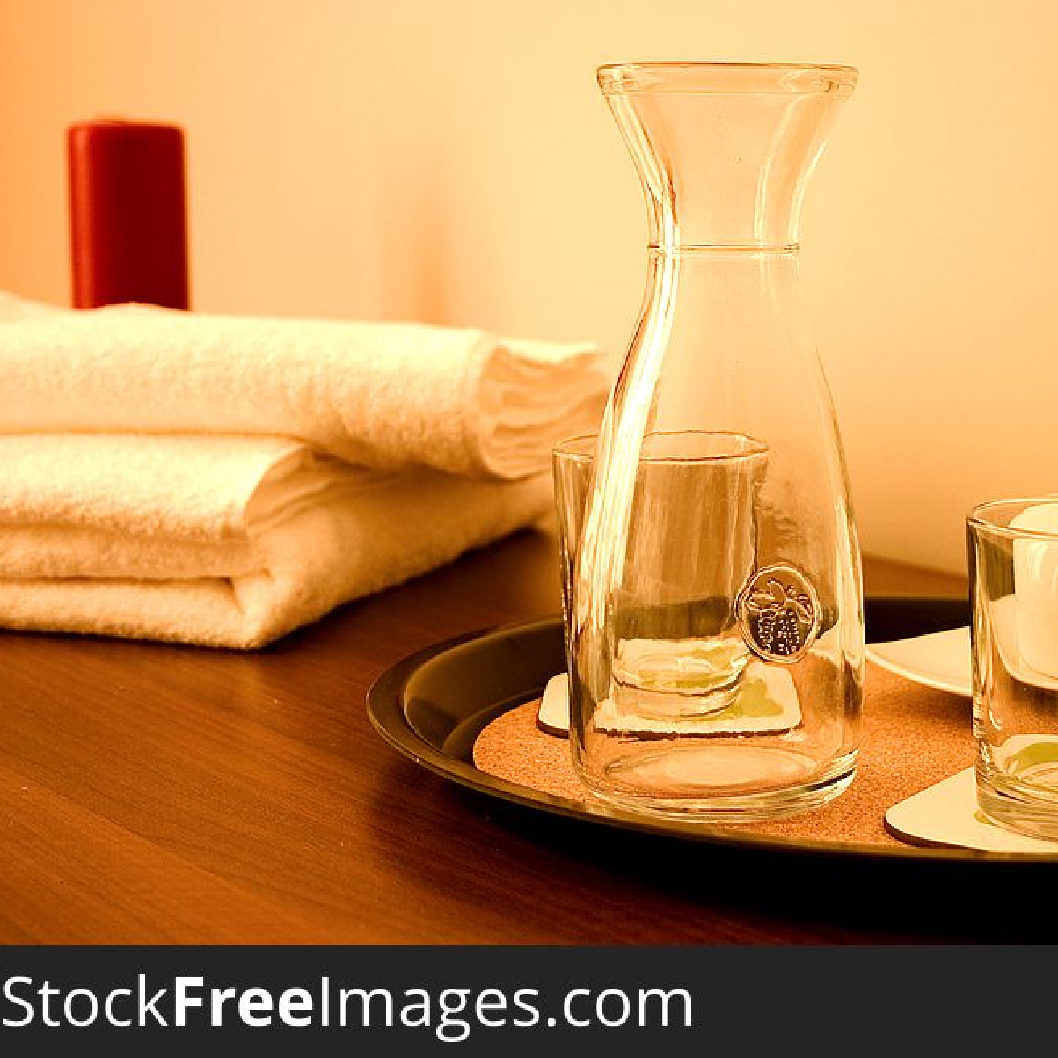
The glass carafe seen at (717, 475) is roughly 78 mm across.
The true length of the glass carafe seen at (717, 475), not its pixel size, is 234 mm.
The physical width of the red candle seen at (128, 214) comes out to 64 mm.
